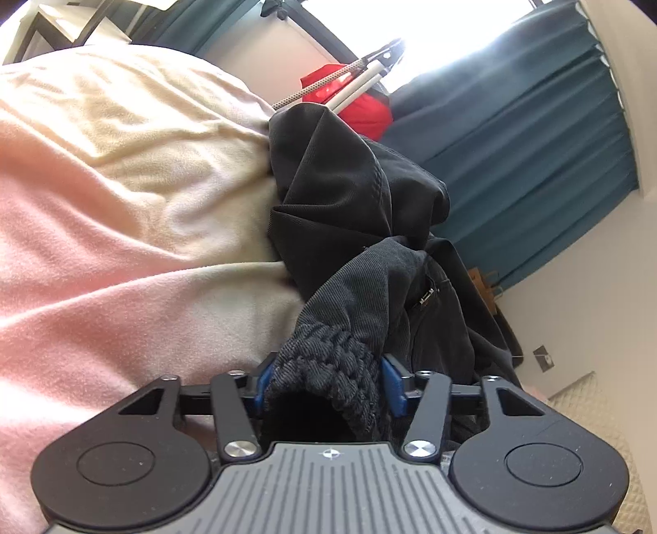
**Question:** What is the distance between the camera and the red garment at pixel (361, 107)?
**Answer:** Approximately 103.8 centimeters

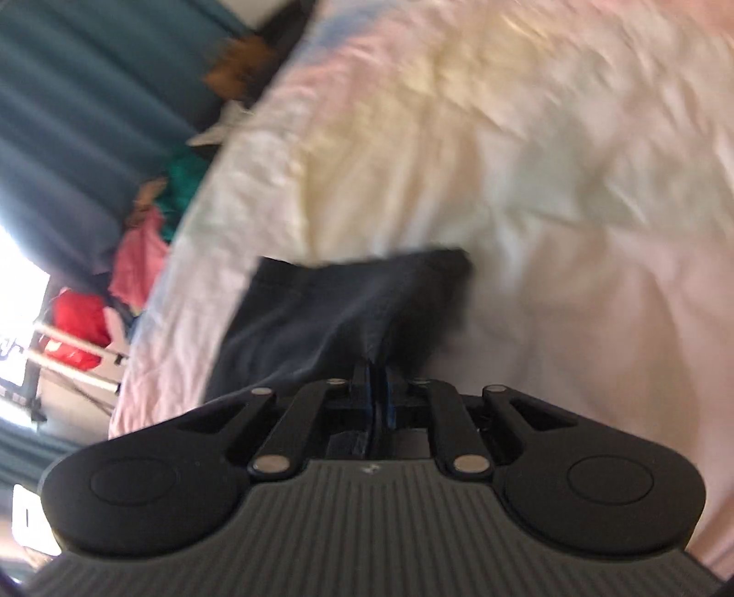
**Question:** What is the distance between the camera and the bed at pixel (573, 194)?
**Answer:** Approximately 19.6 centimeters

